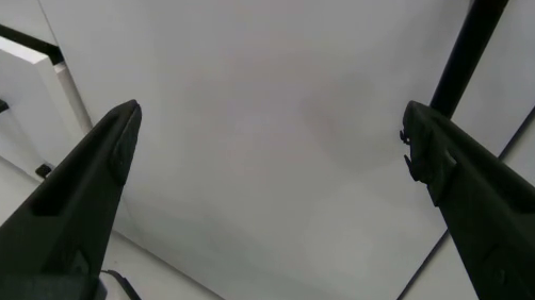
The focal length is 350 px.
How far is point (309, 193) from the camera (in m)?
0.278
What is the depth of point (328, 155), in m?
0.242
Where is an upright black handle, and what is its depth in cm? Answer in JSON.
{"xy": [475, 35], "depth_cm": 14.7}
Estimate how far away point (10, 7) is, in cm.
35.2
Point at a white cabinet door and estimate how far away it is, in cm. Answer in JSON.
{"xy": [263, 88], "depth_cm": 23.3}
